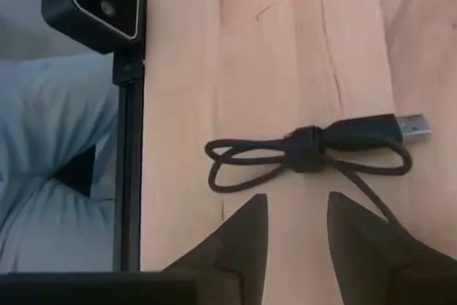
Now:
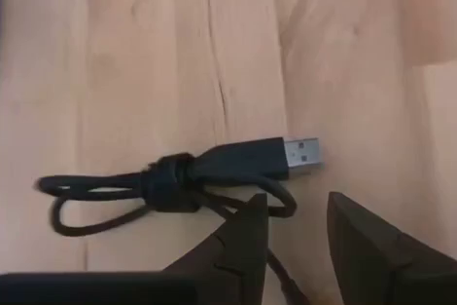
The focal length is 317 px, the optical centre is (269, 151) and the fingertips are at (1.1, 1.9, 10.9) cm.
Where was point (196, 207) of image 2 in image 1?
[323, 169]
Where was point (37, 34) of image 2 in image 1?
[178, 39]
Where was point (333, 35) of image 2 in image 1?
[433, 30]
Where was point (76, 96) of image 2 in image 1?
[211, 87]
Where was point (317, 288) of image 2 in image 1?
[426, 237]
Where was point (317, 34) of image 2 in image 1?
[418, 30]
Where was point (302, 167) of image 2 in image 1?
[412, 136]
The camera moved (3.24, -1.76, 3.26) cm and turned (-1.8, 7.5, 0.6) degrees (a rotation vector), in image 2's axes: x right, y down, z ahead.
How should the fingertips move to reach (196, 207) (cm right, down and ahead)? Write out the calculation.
Same point in image 1: (323, 169)
Lens distortion: small
With the camera's turn undone = (323, 169) rotated by (1.8, -7.5, -0.6) degrees = (281, 158)
Parallax in x = 281 - 196 = 85 px
Pixels from centre = 281 - 269 = 12 px
Depth = (focal length * move right - pixels from centre * move ahead) / parallax = (317 * 3.24 - 12 * 3.26) / 85 = (1027.08 - 39.12) / 85 = 987.96 / 85 = 11.6 cm
Right of the camera = (x - centre x) * depth / focal length = (196 - 269) * 11.6 / 317 = -2.7 cm
Down from the camera = (y - centre y) * depth / focal length = (207 - 151) * 11.6 / 317 = 2.0 cm
From the fingertips = (right, down, depth) - fingertips = (-2.7, 2.0, 11.6) - (1.1, 1.9, 10.9) = (-3.8, 0.1, 0.7) cm
Between the fingers? maybe
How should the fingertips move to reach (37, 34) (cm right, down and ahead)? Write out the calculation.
Same point in image 1: (178, 39)
Lens distortion: small
With the camera's turn undone = (178, 39) rotated by (1.8, -7.5, -0.6) degrees = (128, 23)
Parallax in x = 128 - 37 = 91 px
Pixels from centre = 128 - 269 = -141 px
Depth = (focal length * move right - pixels from centre * move ahead) / parallax = (317 * 3.24 - (-141) * 3.26) / 91 = (1027.08 - (-459.66)) / 91 = 1486.74 / 91 = 16.3 cm
Right of the camera ~ -12.1 cm
Down from the camera ~ -6.1 cm
From the fingertips = (right, down, depth) - fingertips = (-12.1, -6.1, 16.3) - (1.1, 1.9, 10.9) = (-13.2, -8.0, 5.4) cm
Between the fingers? no
